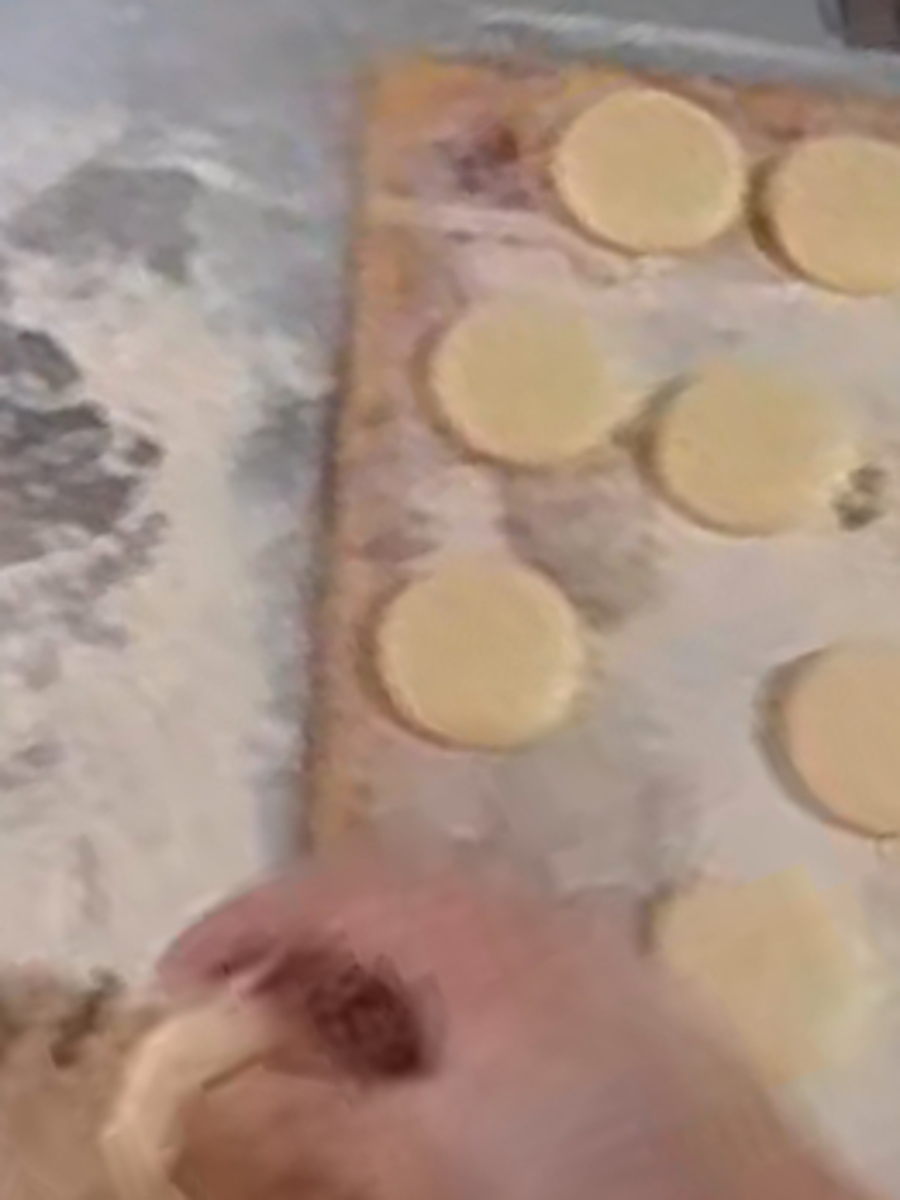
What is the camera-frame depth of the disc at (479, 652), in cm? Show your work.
Opposite edges: (373, 652), (586, 652)
Physical span across the line of sight ≈ 5.6 cm
Apparent span = 586 − 373 = 213 px
Focal length ≈ 2380 px
Depth = focal length × physical span ÷ apparent span = 2380 × 5.6 ÷ 213 = 62.6 cm
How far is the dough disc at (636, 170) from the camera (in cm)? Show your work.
Opposite edges: (548, 170), (747, 170)
Physical span across the line of sight ≈ 6.0 cm
Apparent span = 747 − 548 = 199 px
Depth = focal length × physical span ÷ apparent span = 2380 × 6.0 ÷ 199 = 71.8 cm
